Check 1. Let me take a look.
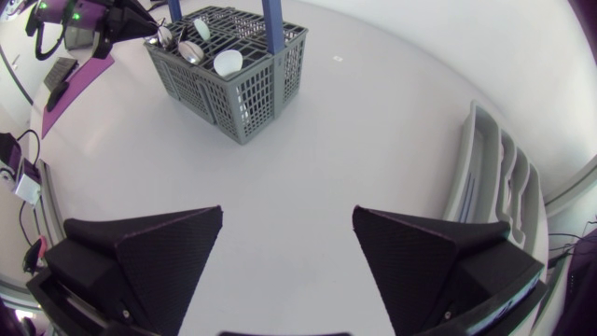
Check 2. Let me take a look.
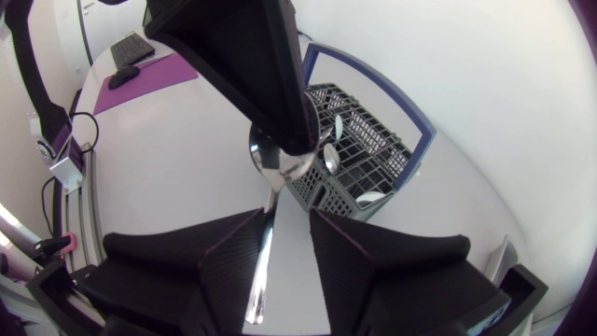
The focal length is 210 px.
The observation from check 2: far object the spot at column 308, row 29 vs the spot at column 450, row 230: the spot at column 308, row 29
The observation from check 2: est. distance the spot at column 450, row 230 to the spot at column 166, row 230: 53.4 cm
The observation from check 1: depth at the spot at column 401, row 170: 28.3 cm
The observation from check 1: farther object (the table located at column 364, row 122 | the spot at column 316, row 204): the table located at column 364, row 122
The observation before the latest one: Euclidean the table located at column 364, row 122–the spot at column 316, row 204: 15.8 cm
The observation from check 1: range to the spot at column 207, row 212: 8.7 cm
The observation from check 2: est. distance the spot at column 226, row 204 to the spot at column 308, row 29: 88.5 cm
